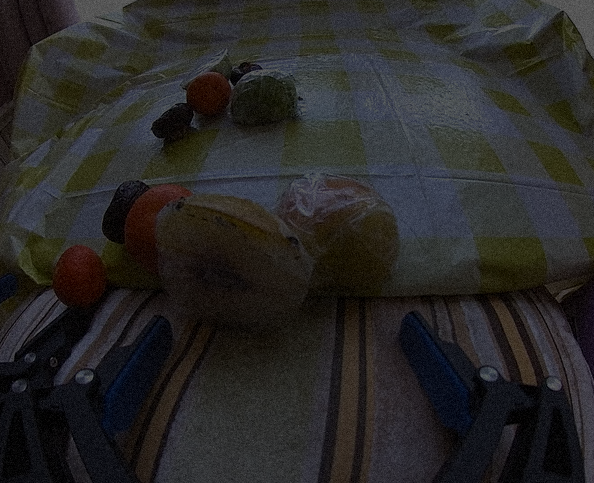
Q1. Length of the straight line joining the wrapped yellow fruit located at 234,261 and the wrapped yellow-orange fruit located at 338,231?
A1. 4.1 centimeters.

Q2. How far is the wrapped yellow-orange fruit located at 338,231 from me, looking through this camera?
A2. 10.6 centimeters.

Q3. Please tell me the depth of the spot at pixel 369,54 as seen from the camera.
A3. 29.6 centimeters.

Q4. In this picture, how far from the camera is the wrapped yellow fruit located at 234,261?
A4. 9.0 centimeters.

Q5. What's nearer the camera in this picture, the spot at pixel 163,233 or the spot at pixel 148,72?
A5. The spot at pixel 163,233.

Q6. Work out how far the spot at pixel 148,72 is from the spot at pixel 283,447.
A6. 50.3 centimeters.

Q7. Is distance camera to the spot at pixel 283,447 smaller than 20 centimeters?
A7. Yes.

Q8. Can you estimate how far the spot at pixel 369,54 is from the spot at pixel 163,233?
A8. 34.9 centimeters.

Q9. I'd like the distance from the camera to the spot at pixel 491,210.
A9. 13.9 centimeters.

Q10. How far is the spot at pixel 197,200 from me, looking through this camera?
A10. 8.4 centimeters.

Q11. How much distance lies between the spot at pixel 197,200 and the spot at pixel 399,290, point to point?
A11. 9.7 centimeters.

